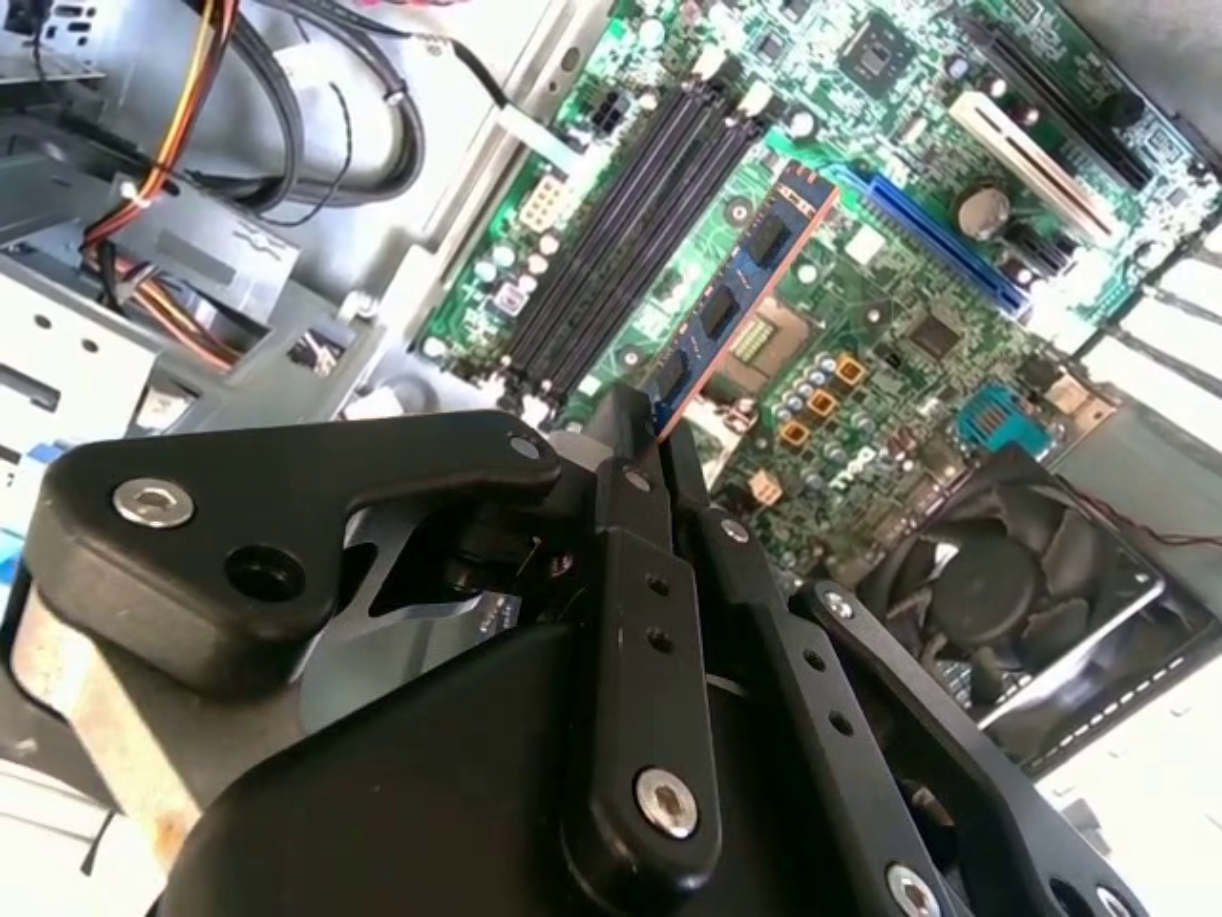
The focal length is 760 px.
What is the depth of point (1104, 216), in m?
0.29
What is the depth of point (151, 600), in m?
0.06
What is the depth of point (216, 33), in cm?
23.5
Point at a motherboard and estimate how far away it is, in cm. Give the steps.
Location: (1016, 186)
Edge pixels: (577, 82), (1110, 403)
Span in the image = sqrt((1110 - 577)**2 + (403 - 82)**2) = 622 px
True span ~ 25.1 cm
Distance = focal length * true span / span in the image = 760 * 25.1 / 622 = 30.7 cm
